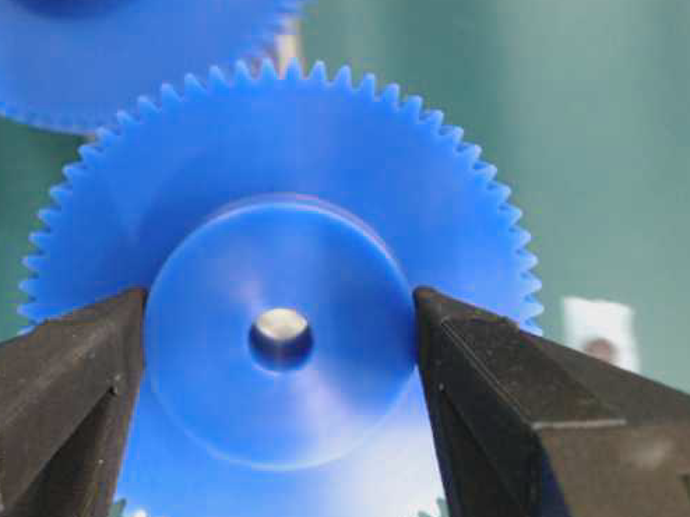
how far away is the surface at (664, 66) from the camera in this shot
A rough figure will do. 27 cm
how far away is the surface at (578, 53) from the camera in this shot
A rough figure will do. 27 cm
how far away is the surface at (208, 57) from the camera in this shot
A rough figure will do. 22 cm
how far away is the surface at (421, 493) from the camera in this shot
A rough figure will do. 17 cm
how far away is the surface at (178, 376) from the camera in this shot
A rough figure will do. 16 cm
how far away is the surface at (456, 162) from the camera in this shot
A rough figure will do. 17 cm
